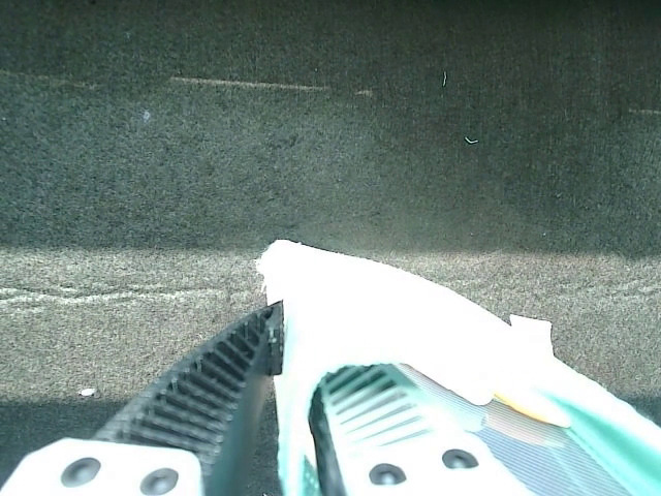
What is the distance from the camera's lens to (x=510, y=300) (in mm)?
243

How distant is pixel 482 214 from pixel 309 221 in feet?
0.280

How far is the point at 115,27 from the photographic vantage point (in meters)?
0.195

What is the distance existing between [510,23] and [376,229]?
0.110 metres

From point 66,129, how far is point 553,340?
0.258 m

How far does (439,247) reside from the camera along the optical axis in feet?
0.762

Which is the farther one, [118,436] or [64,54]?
[64,54]

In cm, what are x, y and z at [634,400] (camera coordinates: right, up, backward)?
(17.7, -8.9, -26.3)

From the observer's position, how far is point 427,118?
0.217 metres

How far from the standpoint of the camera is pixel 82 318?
0.224 m

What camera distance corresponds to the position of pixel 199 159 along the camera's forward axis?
0.211 m

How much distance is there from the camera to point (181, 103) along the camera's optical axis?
0.205 meters

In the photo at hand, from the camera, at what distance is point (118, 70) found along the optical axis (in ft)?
0.653

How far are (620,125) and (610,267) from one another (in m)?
0.072

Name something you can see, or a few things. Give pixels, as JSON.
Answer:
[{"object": "pouch", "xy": [413, 321]}]

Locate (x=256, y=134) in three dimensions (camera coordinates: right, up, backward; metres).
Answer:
(-0.028, 0.048, -0.211)

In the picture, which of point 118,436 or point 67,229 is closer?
point 118,436

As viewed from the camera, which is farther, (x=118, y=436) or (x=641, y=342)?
(x=641, y=342)
